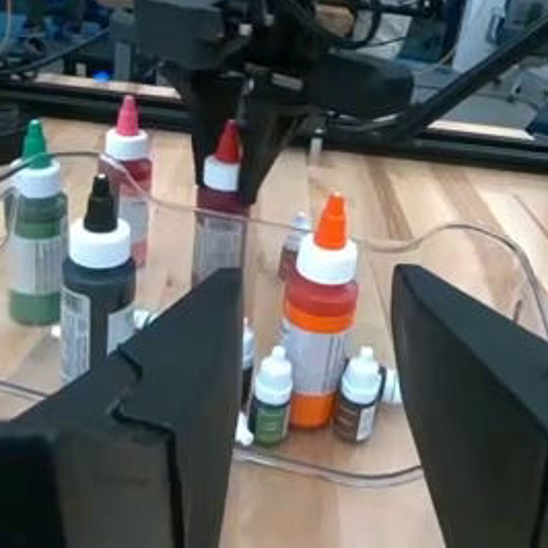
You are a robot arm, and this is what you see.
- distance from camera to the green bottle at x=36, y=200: 14.4 inches
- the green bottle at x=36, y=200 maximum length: 4.7 inches
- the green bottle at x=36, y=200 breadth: 1.3 inches
